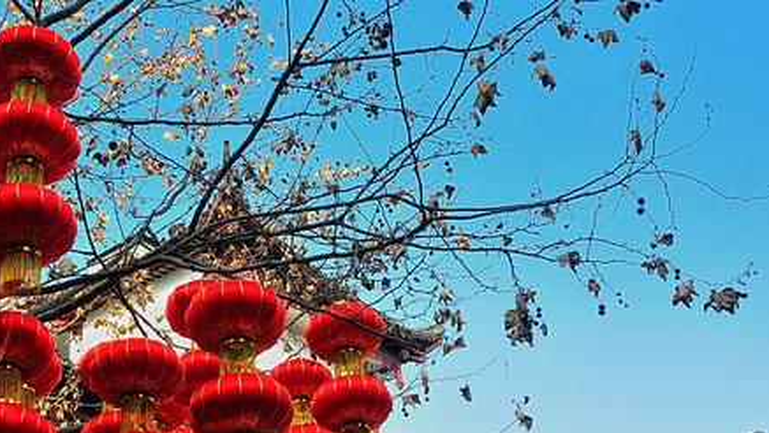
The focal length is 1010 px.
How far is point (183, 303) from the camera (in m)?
6.375
